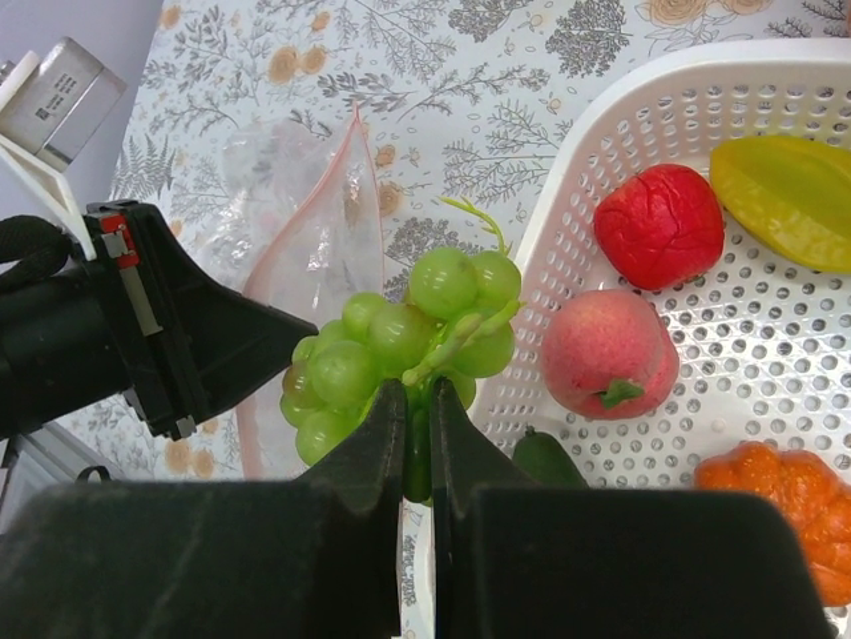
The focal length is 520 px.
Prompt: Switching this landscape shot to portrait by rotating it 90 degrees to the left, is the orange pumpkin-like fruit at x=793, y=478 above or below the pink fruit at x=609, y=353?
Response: Above.

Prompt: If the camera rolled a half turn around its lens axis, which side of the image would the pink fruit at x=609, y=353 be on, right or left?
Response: Left.

